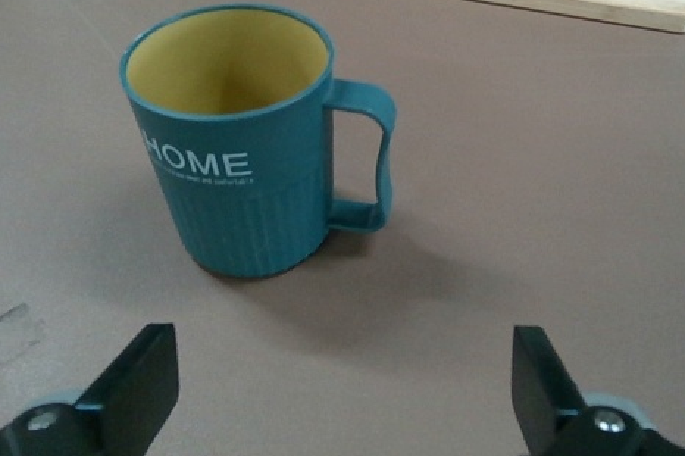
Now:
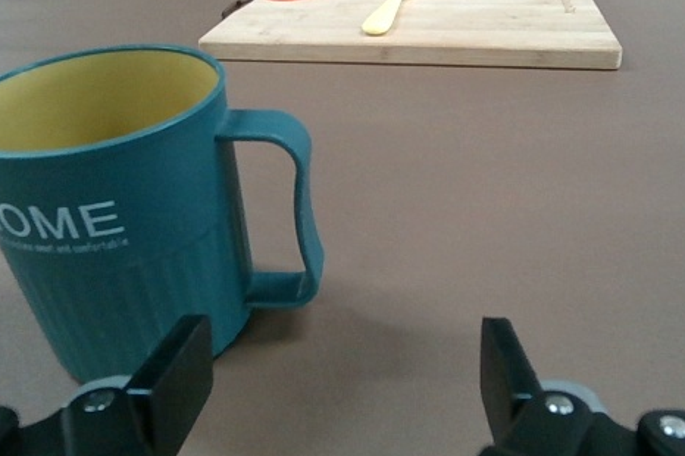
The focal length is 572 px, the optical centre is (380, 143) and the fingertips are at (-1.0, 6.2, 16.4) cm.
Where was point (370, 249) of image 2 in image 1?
[429, 187]
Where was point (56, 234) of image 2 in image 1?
[203, 171]
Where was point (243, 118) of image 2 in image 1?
[345, 90]
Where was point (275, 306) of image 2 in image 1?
[349, 229]
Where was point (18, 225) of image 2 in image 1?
[176, 160]
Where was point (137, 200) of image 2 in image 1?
[263, 154]
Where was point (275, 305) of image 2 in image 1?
[350, 228]
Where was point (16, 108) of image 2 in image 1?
[169, 58]
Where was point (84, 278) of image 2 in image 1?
[219, 201]
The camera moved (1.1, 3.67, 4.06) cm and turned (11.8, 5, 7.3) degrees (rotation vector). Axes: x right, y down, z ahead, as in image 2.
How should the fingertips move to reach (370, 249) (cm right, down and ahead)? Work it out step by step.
In image 1: (429, 187)
Lens distortion: small
With the camera's turn undone = (429, 187) rotated by (-11.8, -5, -7.3) degrees = (393, 305)
Disparity in y = 305 - 249 = 56 px
Pixels from centre = 305 - 143 = 162 px
Depth = (focal length * move down - pixels from centre * move ahead) / disparity = (572 * 3.67 - 162 * 4.06) / 56 = (2099.24 - 657.72) / 56 = 1441.52 / 56 = 25.7 cm
Right of the camera = (x - centre x) * depth / focal length = (370 - 380) * 25.7 / 572 = -0.4 cm
Down from the camera = (y - centre y) * depth / focal length = (249 - 143) * 25.7 / 572 = 4.8 cm
Offset = (right, down, depth) - fingertips = (-0.4, 4.8, 25.7) - (-1.0, 6.2, 16.4) = (0.6, -1.4, 9.3) cm
Between the fingers? no
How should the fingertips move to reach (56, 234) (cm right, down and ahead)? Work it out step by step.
In image 1: (203, 171)
Lens distortion: small
With the camera's turn undone = (203, 171) rotated by (-11.8, -5, -7.3) degrees = (152, 322)
Disparity in x = 152 - 56 = 96 px
Pixels from centre = 152 - 380 = -228 px
Depth = (focal length * move right - pixels from centre * move ahead) / disparity = (572 * 1.1 - (-228) * 4.06) / 96 = (629.2 - (-925.68)) / 96 = 1554.88 / 96 = 16.2 cm
Right of the camera = (x - centre x) * depth / focal length = (56 - 380) * 16.2 / 572 = -9.2 cm
Down from the camera = (y - centre y) * depth / focal length = (234 - 143) * 16.2 / 572 = 2.6 cm
Offset = (right, down, depth) - fingertips = (-9.2, 2.6, 16.2) - (-1.0, 6.2, 16.4) = (-8.2, -3.6, -0.2) cm
Between the fingers? no
